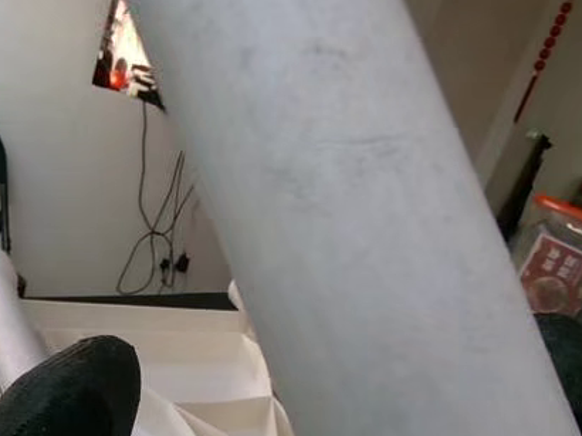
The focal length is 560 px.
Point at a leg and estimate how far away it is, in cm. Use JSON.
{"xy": [362, 259], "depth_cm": 6.0}
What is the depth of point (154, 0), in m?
0.068
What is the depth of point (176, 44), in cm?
6.7
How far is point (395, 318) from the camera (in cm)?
6.0
